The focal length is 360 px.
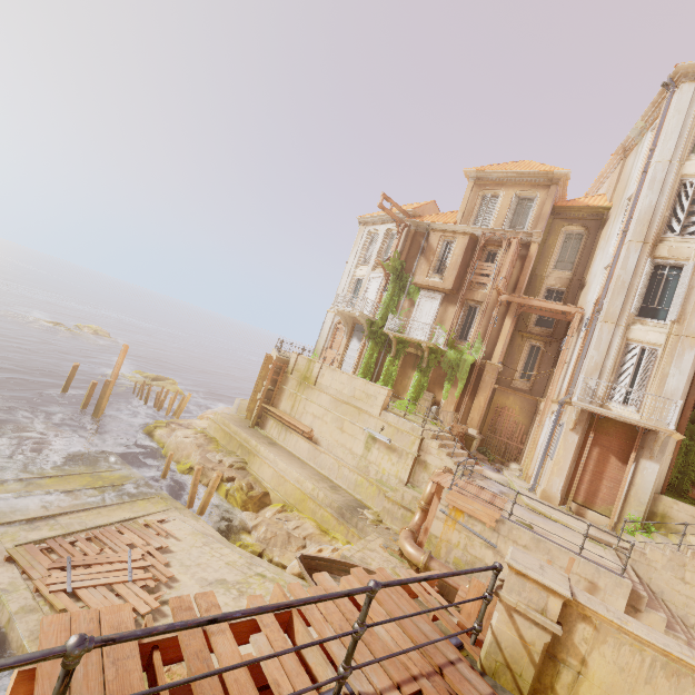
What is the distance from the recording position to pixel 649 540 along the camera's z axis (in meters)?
12.9

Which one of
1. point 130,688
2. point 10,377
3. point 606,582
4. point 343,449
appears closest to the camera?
point 130,688

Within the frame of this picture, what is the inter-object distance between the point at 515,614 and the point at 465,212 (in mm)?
24709

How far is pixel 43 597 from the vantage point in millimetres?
9784

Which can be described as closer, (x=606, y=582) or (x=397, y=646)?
(x=397, y=646)

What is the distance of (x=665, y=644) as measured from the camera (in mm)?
3273

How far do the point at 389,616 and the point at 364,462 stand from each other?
14.8 m

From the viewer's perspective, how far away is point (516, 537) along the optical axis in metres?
11.2

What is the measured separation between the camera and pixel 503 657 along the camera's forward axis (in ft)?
12.3

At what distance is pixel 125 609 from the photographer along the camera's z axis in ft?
9.54

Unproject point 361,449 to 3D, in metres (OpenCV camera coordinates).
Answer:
(0.76, 5.38, 18.71)

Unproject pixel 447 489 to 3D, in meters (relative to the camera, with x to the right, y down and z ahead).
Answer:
(3.52, 5.01, 12.55)

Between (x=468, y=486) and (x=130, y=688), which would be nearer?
(x=130, y=688)

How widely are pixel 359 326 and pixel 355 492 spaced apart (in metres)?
12.9

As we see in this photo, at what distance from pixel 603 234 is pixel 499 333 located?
8168 mm

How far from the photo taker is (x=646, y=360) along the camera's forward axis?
15083 millimetres

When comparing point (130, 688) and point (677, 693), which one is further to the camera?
point (677, 693)

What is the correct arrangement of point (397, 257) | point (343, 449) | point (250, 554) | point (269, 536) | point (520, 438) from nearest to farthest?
1. point (250, 554)
2. point (269, 536)
3. point (343, 449)
4. point (520, 438)
5. point (397, 257)

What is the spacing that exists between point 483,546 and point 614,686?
907cm

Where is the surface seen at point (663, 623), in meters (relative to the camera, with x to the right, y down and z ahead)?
(8.35, 7.29, 9.46)

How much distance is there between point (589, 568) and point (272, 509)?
1315cm

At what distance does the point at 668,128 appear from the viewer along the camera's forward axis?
16.3m

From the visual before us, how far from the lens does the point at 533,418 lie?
2112 centimetres
